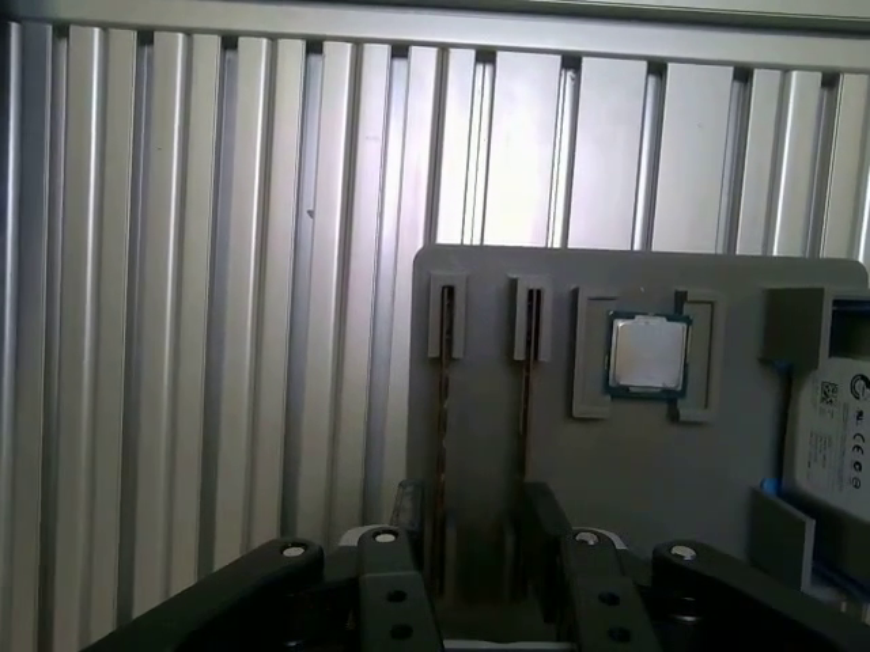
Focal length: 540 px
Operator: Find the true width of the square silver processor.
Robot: 1.3 inches
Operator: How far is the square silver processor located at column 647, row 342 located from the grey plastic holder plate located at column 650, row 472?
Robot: 2.4 inches
